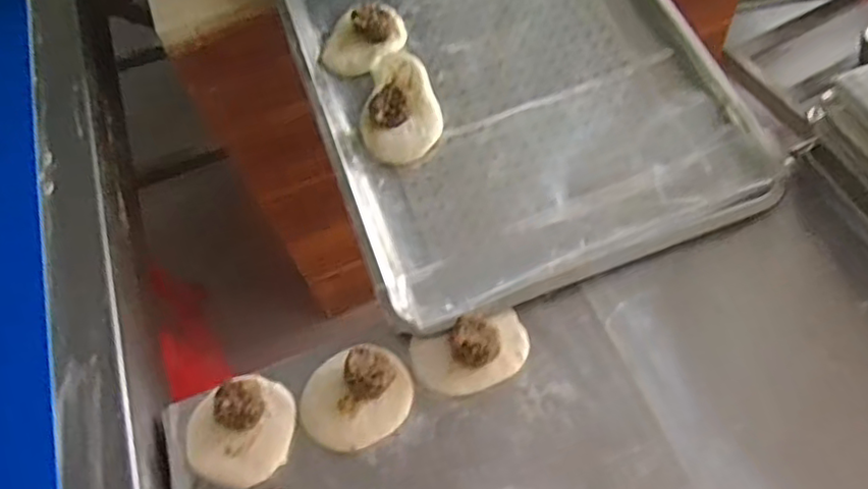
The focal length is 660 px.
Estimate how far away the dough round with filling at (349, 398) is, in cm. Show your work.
Edges: (300, 397), (414, 397)
True span ~ 9.4 cm
Span in pixels = 414 - 300 = 114 px
Depth = focal length * true span / span in pixels = 660 * 9.4 / 114 = 54.4 cm
